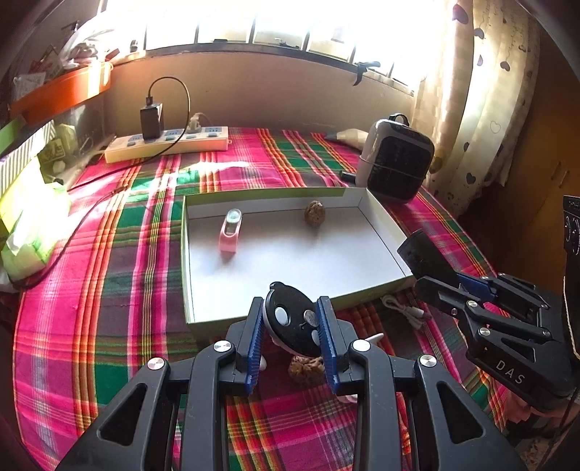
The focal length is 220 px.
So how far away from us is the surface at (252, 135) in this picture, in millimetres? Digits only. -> 445
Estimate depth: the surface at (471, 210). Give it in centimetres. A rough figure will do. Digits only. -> 79
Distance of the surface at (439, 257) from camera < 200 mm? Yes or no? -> Yes.
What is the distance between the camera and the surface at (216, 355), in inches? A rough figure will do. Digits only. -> 3
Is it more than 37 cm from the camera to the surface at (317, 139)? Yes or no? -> Yes.
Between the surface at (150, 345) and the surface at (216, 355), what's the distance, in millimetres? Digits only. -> 120
